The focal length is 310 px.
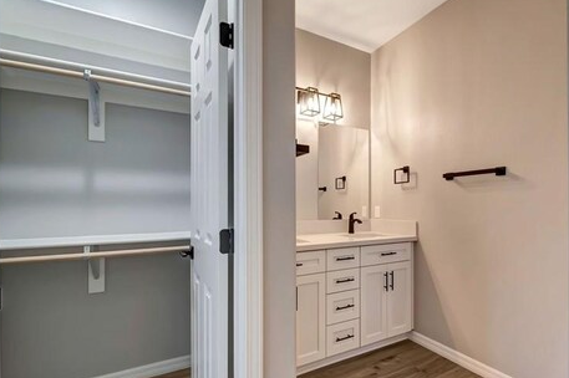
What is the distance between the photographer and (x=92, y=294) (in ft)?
6.51

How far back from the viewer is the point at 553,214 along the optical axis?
1666 mm

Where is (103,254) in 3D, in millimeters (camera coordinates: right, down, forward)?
(-1004, 373, 1794)

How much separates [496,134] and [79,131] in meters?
2.65

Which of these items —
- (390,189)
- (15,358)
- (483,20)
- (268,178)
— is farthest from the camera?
(390,189)

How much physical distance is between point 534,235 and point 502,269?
0.31m

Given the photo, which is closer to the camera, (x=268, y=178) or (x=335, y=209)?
(x=268, y=178)

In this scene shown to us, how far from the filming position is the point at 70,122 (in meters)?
1.99

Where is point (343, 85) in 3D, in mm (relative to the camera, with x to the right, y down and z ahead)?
(562, -966, 2961)

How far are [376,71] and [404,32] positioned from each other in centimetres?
40

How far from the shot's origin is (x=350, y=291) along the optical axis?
2.23m

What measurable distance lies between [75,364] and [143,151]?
1393 mm

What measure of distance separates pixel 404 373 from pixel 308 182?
166 cm

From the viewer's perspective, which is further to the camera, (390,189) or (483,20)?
(390,189)

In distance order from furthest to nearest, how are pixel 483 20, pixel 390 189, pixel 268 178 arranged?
pixel 390 189
pixel 483 20
pixel 268 178

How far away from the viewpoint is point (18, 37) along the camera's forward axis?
72.2 inches

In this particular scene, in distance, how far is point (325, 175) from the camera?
2.86 m

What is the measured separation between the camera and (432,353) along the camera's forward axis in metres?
2.32

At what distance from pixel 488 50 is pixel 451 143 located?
64 centimetres

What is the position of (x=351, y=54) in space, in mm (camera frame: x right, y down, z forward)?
(656, -1280, 3028)

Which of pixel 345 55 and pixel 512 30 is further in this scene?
pixel 345 55

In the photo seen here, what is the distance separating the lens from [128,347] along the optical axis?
6.76ft

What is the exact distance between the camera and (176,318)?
2204 mm
